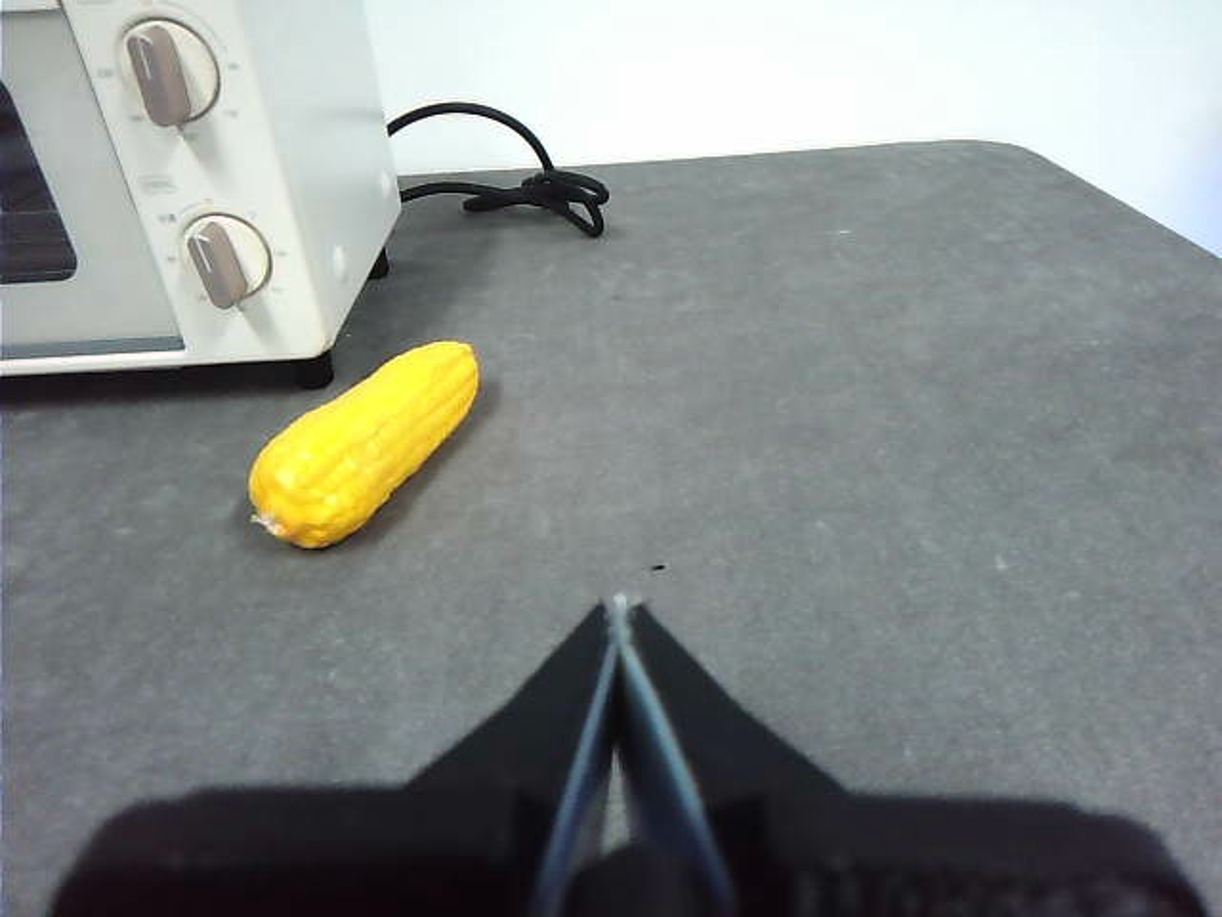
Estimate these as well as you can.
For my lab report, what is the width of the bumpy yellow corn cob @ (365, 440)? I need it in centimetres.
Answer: 4.3 cm
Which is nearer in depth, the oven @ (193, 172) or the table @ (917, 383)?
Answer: the oven
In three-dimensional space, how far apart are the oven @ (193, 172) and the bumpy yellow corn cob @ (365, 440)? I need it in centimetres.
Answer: 13.4 cm
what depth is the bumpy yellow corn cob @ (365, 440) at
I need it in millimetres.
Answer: 328 mm
